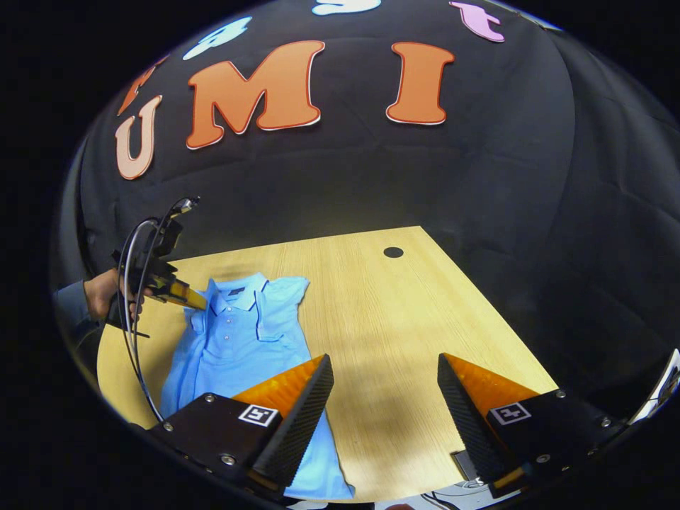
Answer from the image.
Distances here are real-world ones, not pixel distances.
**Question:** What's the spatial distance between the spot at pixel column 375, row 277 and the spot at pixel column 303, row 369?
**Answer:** 374 mm.

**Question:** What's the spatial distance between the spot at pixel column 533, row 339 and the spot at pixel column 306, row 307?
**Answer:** 750 mm.

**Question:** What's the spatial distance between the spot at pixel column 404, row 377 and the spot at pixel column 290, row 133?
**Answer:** 578 mm.

